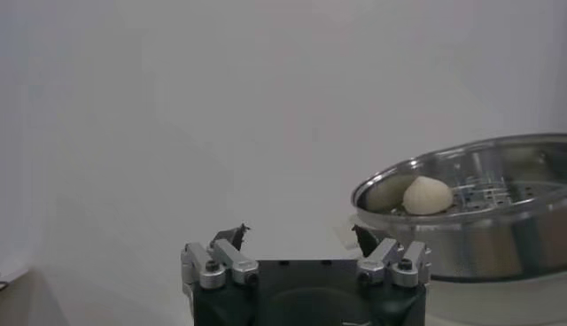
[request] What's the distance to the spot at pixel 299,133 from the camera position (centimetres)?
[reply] Looks like 66.0 cm.
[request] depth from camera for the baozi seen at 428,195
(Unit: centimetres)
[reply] I'd estimate 45.8 cm.
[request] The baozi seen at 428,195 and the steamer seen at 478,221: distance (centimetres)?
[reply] They're about 18.2 cm apart.
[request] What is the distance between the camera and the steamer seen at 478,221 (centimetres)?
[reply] It's 28.0 cm away.
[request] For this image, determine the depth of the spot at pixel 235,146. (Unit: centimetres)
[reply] Somewhere near 64.6 cm.
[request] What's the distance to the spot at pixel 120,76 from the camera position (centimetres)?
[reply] Depth: 59.7 cm.
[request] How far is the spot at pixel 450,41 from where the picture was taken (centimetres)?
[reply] It's 67.2 cm away.
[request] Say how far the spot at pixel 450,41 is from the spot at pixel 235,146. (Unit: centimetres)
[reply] Looks like 55.4 cm.
